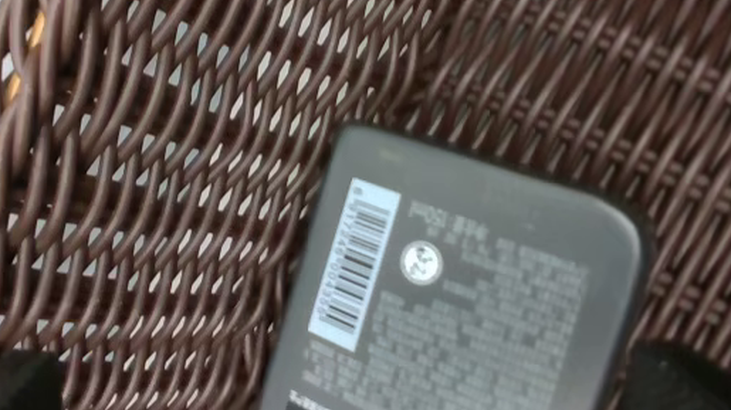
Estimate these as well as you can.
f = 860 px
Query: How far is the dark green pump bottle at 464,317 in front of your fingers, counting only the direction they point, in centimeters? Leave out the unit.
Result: 3.5
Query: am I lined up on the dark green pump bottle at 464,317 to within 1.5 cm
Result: no
